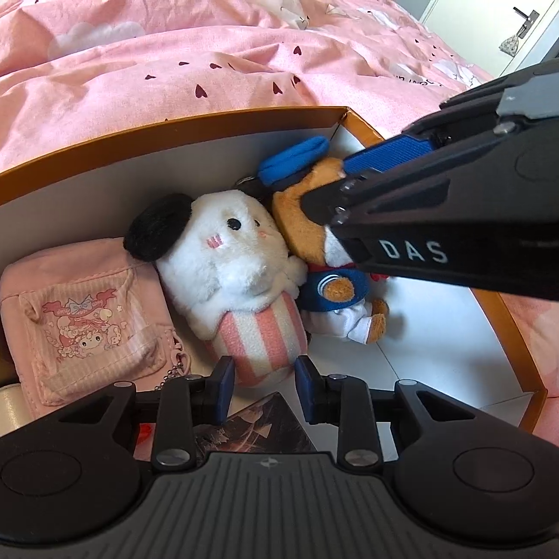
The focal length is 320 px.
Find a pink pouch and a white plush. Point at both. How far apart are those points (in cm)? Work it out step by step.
Pink pouch: at (86, 321), depth: about 13.3 cm
White plush: at (218, 270), depth: about 14.7 cm
Difference across the image: about 6.6 cm
Depth difference = 14.7 - 13.3 = 1.4 cm
Total distance = sqrt(difference across the image^2 + depth difference^2) = sqrt(6.6^2 + 1.4^2) = 6.7 cm
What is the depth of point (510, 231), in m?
0.04
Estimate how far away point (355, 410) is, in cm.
8.0
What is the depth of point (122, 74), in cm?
23.6
